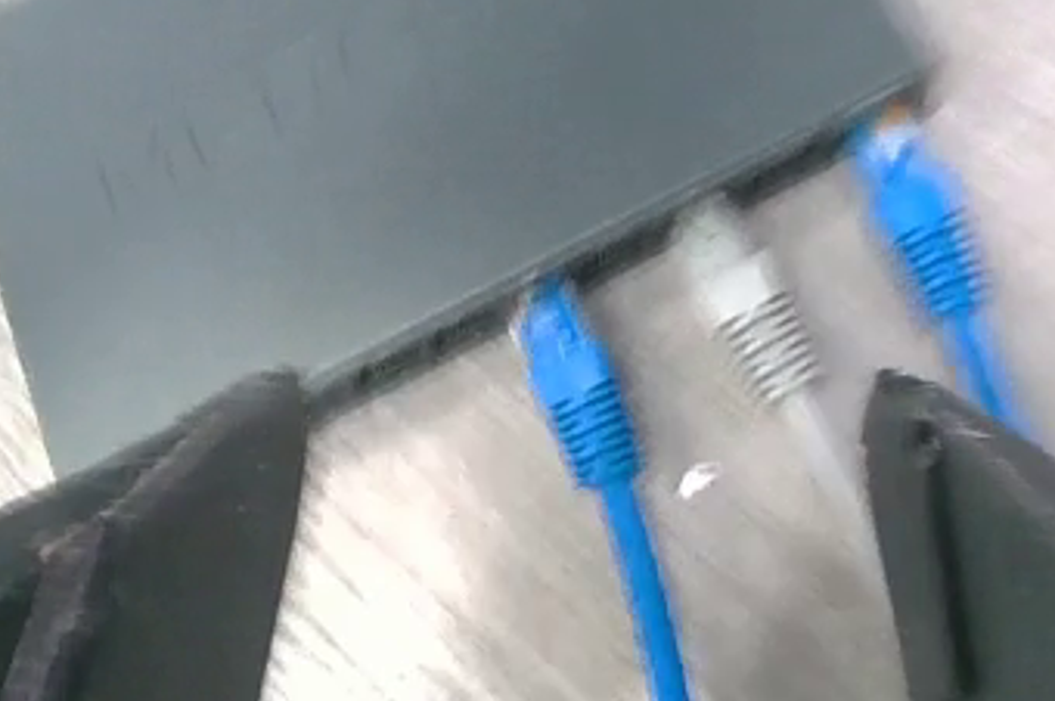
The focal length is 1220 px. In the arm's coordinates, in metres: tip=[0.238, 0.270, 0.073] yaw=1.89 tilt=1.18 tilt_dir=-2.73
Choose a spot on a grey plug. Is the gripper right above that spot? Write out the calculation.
Grey plug: at (749, 311)
Going straight down, the gripper lands at: (665, 471)
Gap right in the picture ≈ 0.017 m
Gap up in the picture ≈ 0.023 m
Picture right, in the arm's axes = (cos(yaw), sin(yaw)) = (cos(1.89), sin(1.89)) = (-0.314, 0.949)
Picture up, in the arm's axes = (-sin(yaw), cos(yaw)) = (-0.949, -0.314)
Move = gap right × picture right + gap up × picture up = 0.017 × (-0.314, 0.949) + 0.023 × (-0.949, -0.314) = (-0.027, 0.009) m
Target = tip + move = (0.238, 0.270) + (-0.027, 0.009) = (0.211, 0.279) m
Length of the move = √((-0.027)² + 0.009²) = 0.028 m
Lined up (within 0.02 m)? 0.028 ≥ 0.02, so no
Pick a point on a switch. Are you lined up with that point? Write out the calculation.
Switch: at (423, 113)
Going straight down, the gripper lands at: (665, 471)
Gap right in the picture ≈ -0.035 m
Gap up in the picture ≈ 0.056 m
Picture right, in the arm's axes = (cos(yaw), sin(yaw)) = (cos(1.89), sin(1.89)) = (-0.314, 0.949)
Picture up, in the arm's axes = (-sin(yaw), cos(yaw)) = (-0.949, -0.314)
Move = gap right × picture right + gap up × picture up = -0.035 × (-0.314, 0.949) + 0.056 × (-0.949, -0.314) = (-0.042, -0.051) m
Target = tip + move = (0.238, 0.270) + (-0.042, -0.051) = (0.196, 0.219) m
Length of the move = √((-0.042)² + (-0.051)²) = 0.066 m
Lined up (within 0.02 m)? 0.066 ≥ 0.02, so no
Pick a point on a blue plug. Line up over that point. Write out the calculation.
Blue plug: at (572, 376)
Going straight down, the gripper lands at: (665, 471)
Gap right in the picture ≈ -0.011 m
Gap up in the picture ≈ 0.013 m
Picture right, in the arm's axes = (cos(yaw), sin(yaw)) = (cos(1.89), sin(1.89)) = (-0.314, 0.949)
Picture up, in the arm's axes = (-sin(yaw), cos(yaw)) = (-0.949, -0.314)
Move = gap right × picture right + gap up × picture up = -0.011 × (-0.314, 0.949) + 0.013 × (-0.949, -0.314) = (-0.009, -0.015) m
Target = tip + move = (0.238, 0.270) + (-0.009, -0.015) = (0.229, 0.255) m
Length of the move = √((-0.009)² + (-0.015)²) = 0.017 m
Lined up before the move (within 0.02 m)? 0.017 < 0.02, so yes
